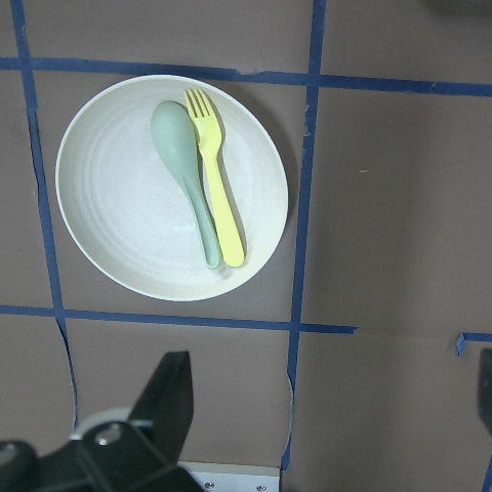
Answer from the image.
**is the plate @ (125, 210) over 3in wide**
Yes

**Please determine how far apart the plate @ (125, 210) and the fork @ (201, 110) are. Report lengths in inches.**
4.7in

